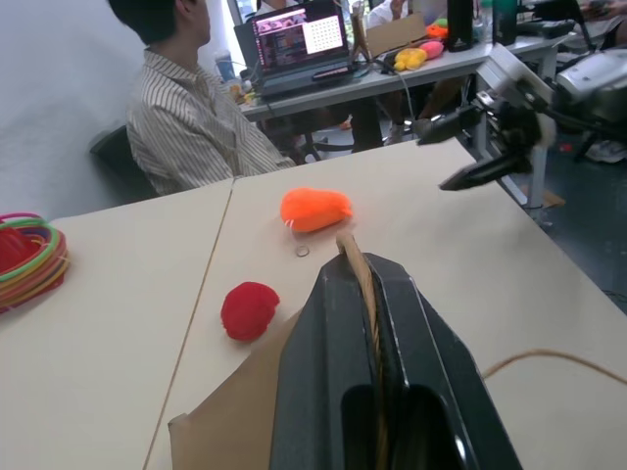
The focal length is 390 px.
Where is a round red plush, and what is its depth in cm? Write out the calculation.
Location: (249, 305)
Endpoints: (233, 338), (260, 284)
Size in pixels = sqrt((260 - 233)^2 + (338 - 284)^2) = 60 px
Physical size: about 6.1 cm
Depth = focal length * physical size / size in pixels = 390 * 6.1 / 60 = 39.6 cm
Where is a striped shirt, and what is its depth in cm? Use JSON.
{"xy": [192, 139], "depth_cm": 87.8}
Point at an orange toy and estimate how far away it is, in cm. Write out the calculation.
Location: (310, 210)
Endpoints: (280, 210), (350, 210)
Size in pixels = 350 - 280 = 70 px
Physical size: about 9.6 cm
Depth = focal length * physical size / size in pixels = 390 * 9.6 / 70 = 53.5 cm
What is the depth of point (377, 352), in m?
0.063
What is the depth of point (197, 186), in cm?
92.9
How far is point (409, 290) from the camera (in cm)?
7.3
